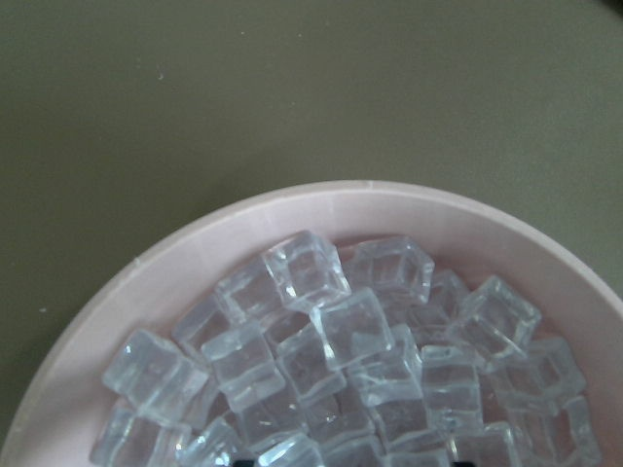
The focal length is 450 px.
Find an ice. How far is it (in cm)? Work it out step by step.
Position in the image: (351, 325)
Endpoints: (322, 339), (383, 316)
Apparent size = sqrt((383 - 322)^2 + (339 - 316)^2) = 65 px
Physical size ≈ 2.4 cm
Distance from the camera = focal length * physical size / apparent size = 450 * 2.4 / 65 = 16.6 cm
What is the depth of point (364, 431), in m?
0.17
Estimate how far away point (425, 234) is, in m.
0.16
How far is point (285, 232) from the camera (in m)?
0.16
